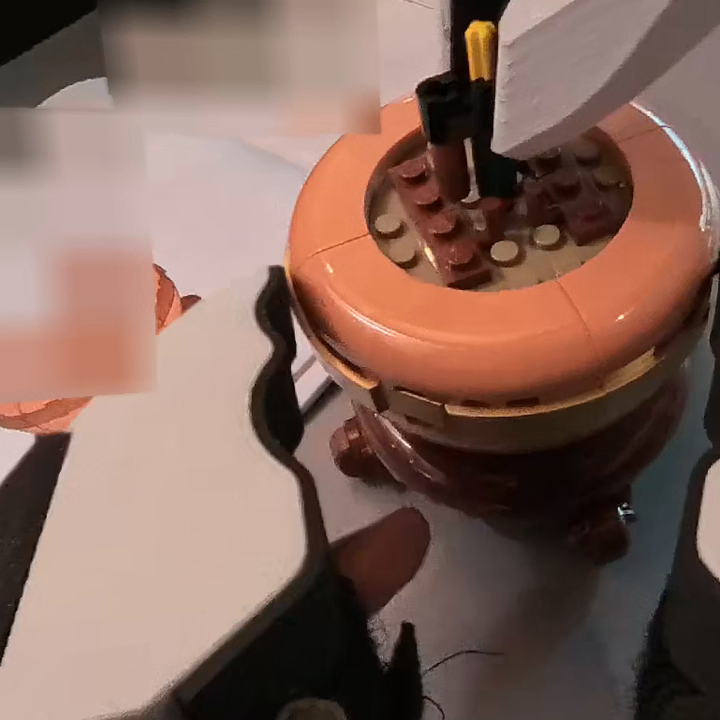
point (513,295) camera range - 116 millimeters
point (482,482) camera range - 145 millimeters
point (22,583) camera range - 80 millimeters
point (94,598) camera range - 78 millimeters
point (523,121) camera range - 108 millimeters
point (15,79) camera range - 333 millimeters
